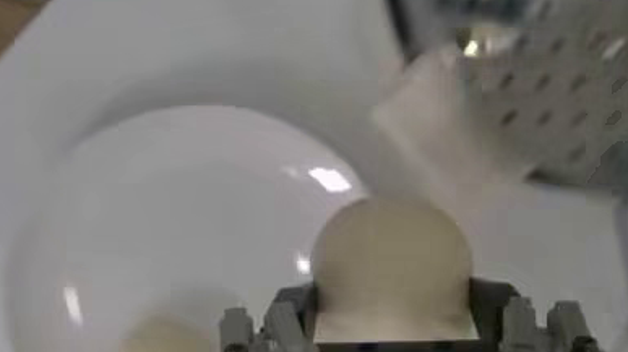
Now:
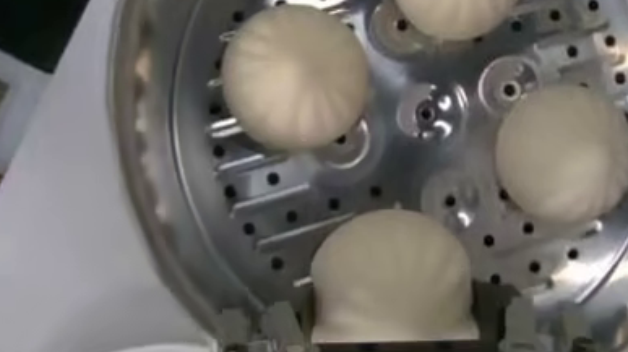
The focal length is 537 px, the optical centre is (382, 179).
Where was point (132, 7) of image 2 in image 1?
out of view
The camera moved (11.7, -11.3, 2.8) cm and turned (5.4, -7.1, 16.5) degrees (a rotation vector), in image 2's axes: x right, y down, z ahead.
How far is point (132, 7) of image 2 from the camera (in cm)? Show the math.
In image 1: out of view, so can't triangulate
Depth by eye: about 22.7 cm
